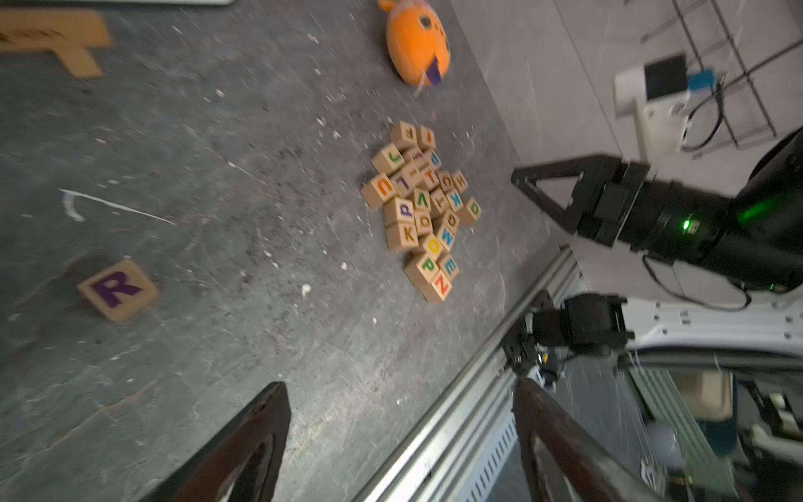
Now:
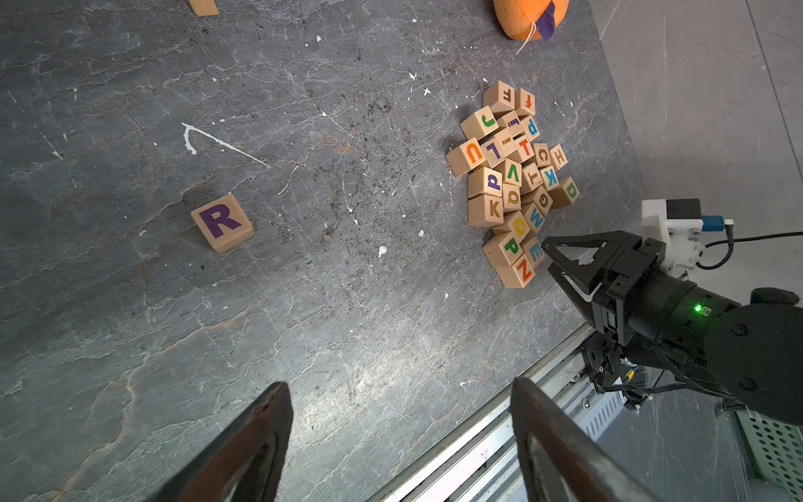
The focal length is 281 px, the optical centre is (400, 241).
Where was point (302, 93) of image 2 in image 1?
[205, 146]
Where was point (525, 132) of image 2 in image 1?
[428, 163]
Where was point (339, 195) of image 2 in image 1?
[255, 242]
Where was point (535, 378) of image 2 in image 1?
[466, 381]
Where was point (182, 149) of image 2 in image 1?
[64, 217]
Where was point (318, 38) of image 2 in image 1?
[218, 92]
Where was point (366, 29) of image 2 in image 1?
[270, 81]
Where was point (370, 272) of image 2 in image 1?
[295, 312]
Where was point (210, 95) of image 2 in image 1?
[95, 157]
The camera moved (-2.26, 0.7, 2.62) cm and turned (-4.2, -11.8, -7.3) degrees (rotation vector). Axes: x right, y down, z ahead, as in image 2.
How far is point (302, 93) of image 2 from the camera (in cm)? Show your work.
In image 1: (205, 146)
Lens distortion: small, but non-square pixels can throw off triangulation
Depth by eye ≈ 27.4 cm
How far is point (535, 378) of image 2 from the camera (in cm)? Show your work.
In image 1: (466, 381)
Lens distortion: small, but non-square pixels can throw off triangulation
Depth by eye ≈ 35.9 cm
